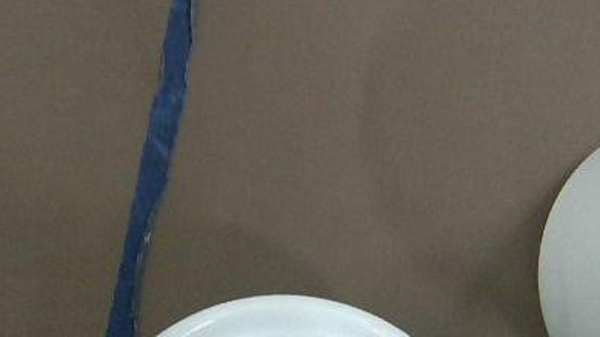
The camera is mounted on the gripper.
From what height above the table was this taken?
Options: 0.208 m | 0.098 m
0.208 m
